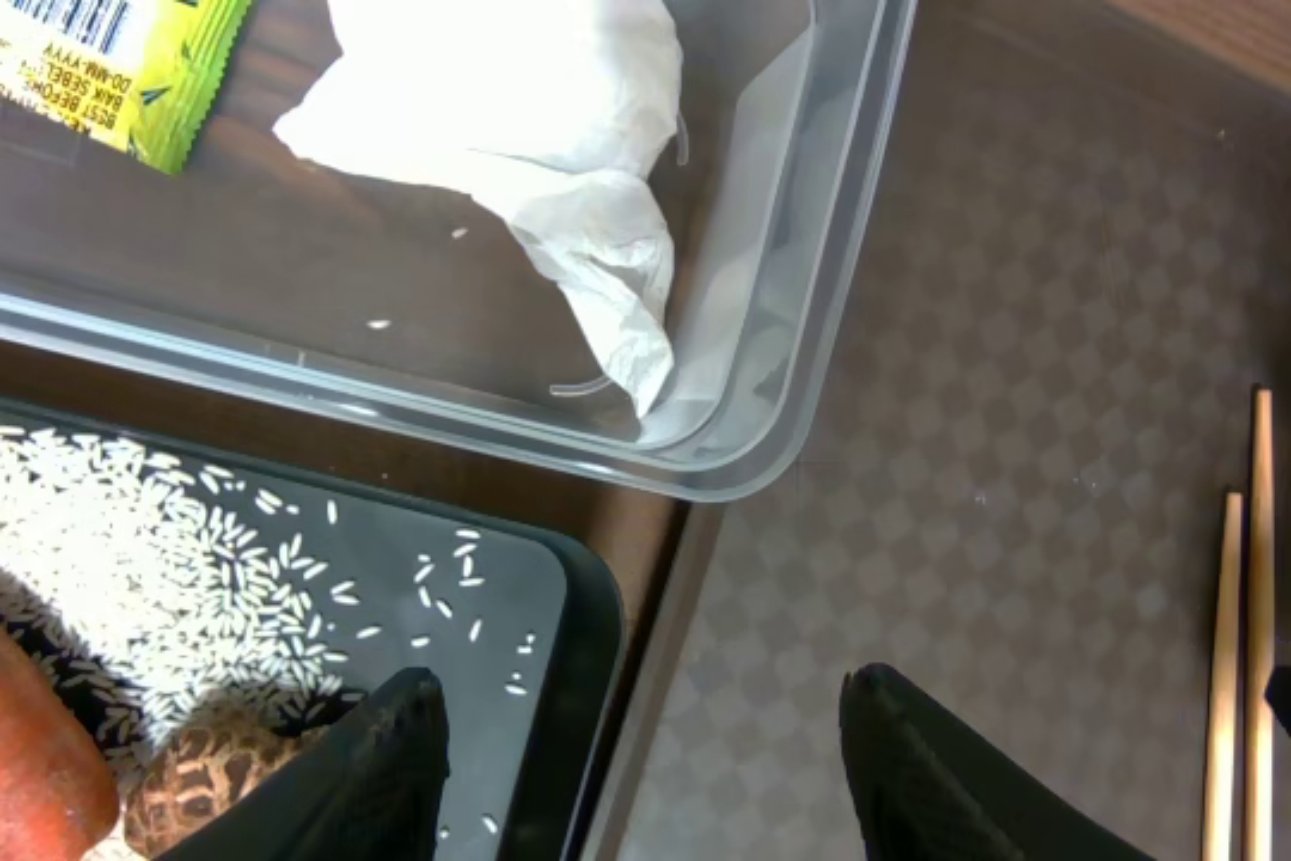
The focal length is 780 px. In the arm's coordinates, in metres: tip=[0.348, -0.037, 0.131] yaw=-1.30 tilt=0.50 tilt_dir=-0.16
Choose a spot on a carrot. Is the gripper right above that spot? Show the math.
Carrot: pixel (5, 754)
Where the gripper would land: (538, 543)
Error right in the picture: about -0.124 m
Error up in the picture: about -0.043 m
Picture right, in the arm's axes = (cos(yaw), sin(yaw)) = (cos(-1.30), sin(-1.30)) = (0.267, -0.964)
Picture up, in the arm's axes = (-sin(yaw), cos(yaw)) = (0.964, 0.267)
Move = error right * picture right + error up * picture up = -0.124 * (0.267, -0.964) + (-0.043) * (0.964, 0.267) = (-0.075, 0.108) m
Goal = tip + move = (0.348, -0.037) + (-0.075, 0.108) = (0.273, 0.071) m
Distance to move = sqrt((-0.075)^2 + 0.108^2) = 0.131 m
Lined up (within 0.02 m)? 0.131 >= 0.02, so no
